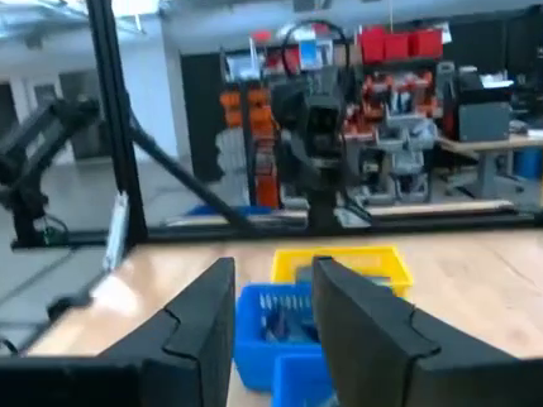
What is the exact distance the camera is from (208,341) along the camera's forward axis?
6.2 cm

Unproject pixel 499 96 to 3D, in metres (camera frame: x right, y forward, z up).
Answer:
(1.129, 2.146, 0.534)

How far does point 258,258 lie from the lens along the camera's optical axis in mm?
673

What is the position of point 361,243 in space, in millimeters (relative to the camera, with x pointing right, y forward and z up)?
(151, 715, -68)

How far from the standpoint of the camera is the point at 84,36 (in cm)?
459.5

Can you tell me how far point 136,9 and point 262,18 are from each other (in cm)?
145.4

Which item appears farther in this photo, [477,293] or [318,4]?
[318,4]

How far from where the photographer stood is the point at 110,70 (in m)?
0.694

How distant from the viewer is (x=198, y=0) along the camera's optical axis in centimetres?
461.1

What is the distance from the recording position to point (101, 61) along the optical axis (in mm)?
689

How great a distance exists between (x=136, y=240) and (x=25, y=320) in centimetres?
180.6

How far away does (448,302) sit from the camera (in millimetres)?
508

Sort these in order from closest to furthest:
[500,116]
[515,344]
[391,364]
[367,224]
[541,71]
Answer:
[391,364], [515,344], [367,224], [500,116], [541,71]

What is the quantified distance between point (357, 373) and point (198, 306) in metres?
0.032

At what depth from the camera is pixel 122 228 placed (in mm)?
721

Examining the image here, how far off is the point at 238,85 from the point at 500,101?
1480mm

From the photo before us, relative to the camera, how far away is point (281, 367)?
0.312 metres

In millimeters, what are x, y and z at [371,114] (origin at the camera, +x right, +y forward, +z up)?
(531, 2261, 481)

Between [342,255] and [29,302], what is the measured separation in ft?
7.945

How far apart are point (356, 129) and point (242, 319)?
6.552 ft

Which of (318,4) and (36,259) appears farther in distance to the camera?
(318,4)

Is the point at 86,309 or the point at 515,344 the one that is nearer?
the point at 515,344

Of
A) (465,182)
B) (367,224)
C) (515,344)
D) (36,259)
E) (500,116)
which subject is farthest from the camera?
(465,182)
